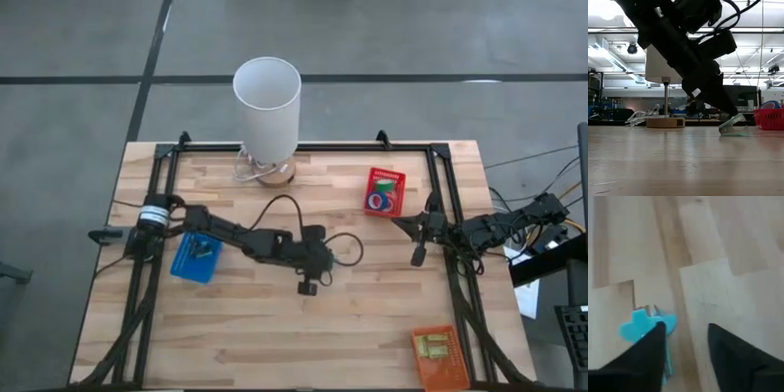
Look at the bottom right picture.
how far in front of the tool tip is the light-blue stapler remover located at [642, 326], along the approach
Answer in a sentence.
The forward offset of the light-blue stapler remover located at [642, 326] from the gripper's fingertips along the gripper's pointing direction is 0.023m.
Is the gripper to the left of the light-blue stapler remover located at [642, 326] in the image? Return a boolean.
False
